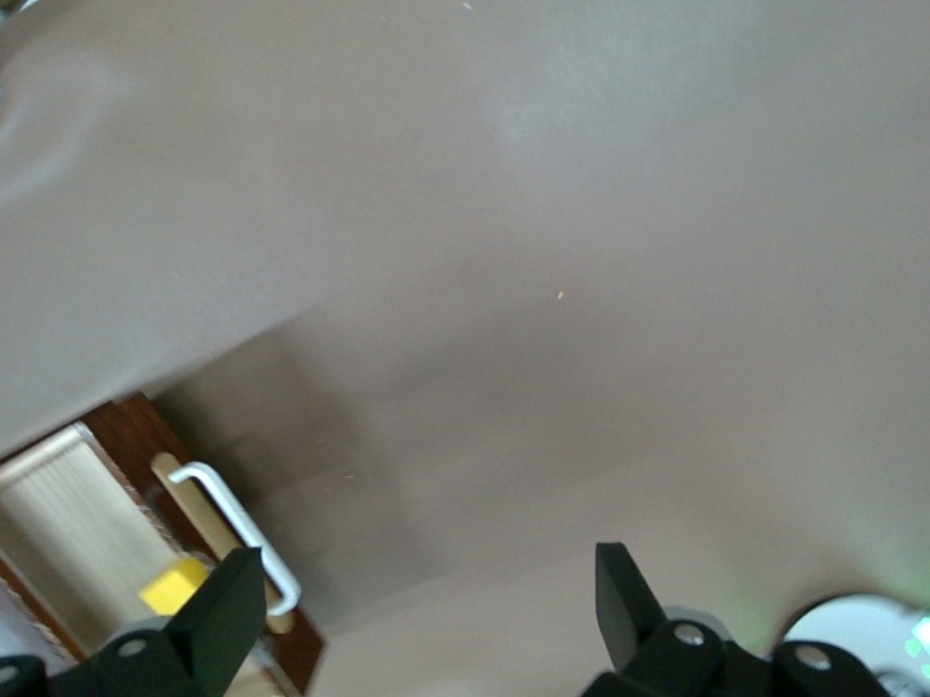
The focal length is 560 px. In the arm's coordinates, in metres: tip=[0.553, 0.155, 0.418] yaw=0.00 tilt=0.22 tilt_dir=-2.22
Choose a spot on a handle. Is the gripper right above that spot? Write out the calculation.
Handle: pixel (240, 524)
Going straight down, the gripper lands at: (510, 289)
Offset right in the image ≈ -0.233 m
Offset up in the image ≈ -0.190 m
Image right, in the arm's axes = (cos(yaw), sin(yaw)) = (cos(0.00), sin(0.00)) = (1.000, 0.000)
Image up, in the arm's axes = (-sin(yaw), cos(yaw)) = (0.000, 1.000)
Move = offset right × image right + offset up × image up = -0.233 × (1.000, 0.000) + (-0.190) × (0.000, 1.000) = (-0.233, -0.190) m
Goal = tip + move = (0.553, 0.155) + (-0.233, -0.190) = (0.320, -0.035) m
Distance to move = √((-0.233)² + (-0.190)²) = 0.301 m
Lined up (within 0.02 m)? 0.301 ≥ 0.02, so no
